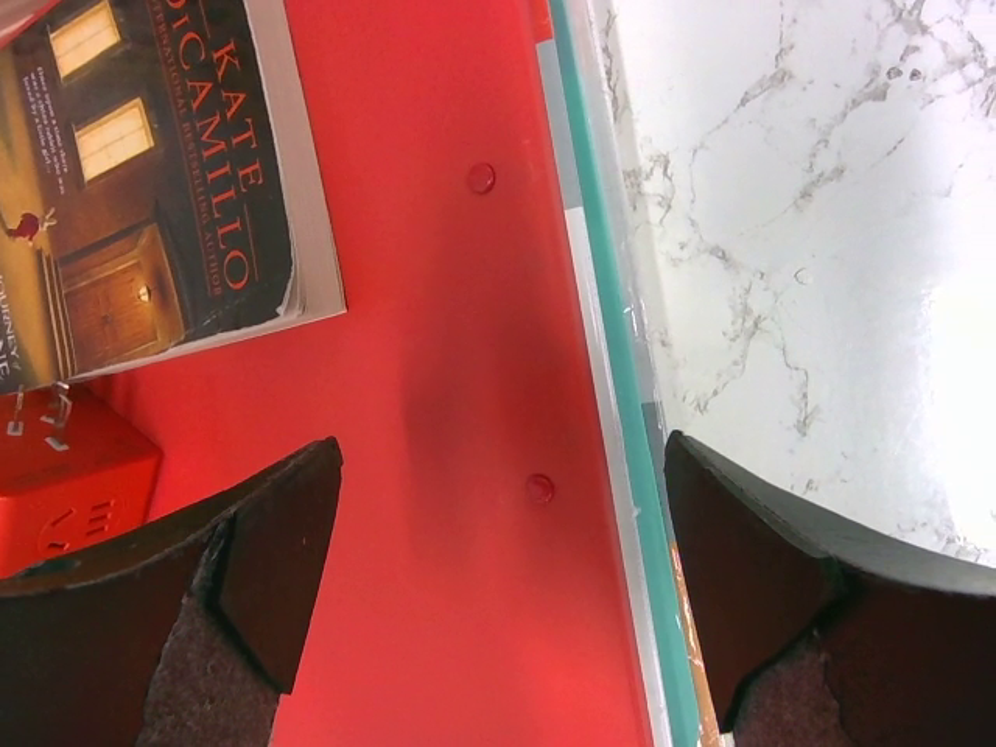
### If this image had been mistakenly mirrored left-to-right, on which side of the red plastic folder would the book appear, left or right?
Right.

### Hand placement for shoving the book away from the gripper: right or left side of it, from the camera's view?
Right.

